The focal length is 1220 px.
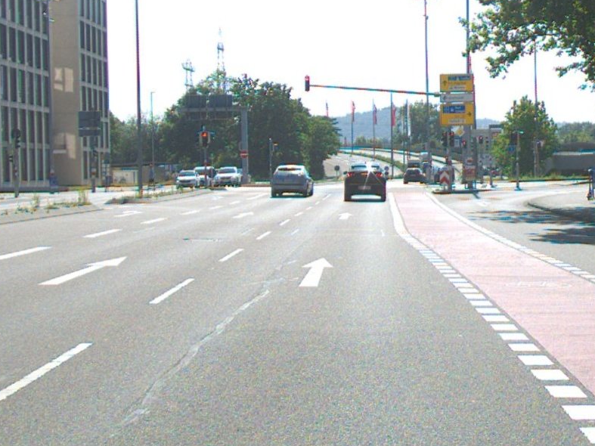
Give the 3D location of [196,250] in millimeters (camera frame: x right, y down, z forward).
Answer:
(-1771, 468, 22367)

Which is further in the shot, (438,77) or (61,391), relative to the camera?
(438,77)

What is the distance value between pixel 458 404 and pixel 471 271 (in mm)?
10319

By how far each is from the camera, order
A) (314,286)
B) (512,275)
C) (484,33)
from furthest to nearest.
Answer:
1. (484,33)
2. (512,275)
3. (314,286)

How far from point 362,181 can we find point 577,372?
44647 millimetres

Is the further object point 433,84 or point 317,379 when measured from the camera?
point 433,84

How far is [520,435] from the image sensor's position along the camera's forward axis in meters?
7.00

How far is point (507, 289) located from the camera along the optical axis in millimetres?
15431

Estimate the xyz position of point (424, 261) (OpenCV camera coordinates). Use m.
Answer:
(2.07, 0.60, 19.99)

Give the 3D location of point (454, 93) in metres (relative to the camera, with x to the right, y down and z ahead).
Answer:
(8.92, -7.05, 69.15)

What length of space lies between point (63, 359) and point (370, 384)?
8.92 ft

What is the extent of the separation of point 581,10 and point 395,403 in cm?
2997

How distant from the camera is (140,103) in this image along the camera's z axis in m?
51.9

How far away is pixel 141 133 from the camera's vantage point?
51.9m

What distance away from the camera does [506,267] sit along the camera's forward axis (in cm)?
1869

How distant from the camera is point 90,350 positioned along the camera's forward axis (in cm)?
1047

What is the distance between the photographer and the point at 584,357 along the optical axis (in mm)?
9773

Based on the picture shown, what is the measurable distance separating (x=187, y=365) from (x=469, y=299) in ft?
17.4

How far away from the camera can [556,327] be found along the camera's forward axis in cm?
1174

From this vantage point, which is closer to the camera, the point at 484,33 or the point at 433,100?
the point at 484,33

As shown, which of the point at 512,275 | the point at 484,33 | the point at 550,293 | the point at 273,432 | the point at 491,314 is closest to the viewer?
the point at 273,432

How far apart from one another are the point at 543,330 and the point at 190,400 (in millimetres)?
4362

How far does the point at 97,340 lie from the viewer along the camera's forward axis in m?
11.1
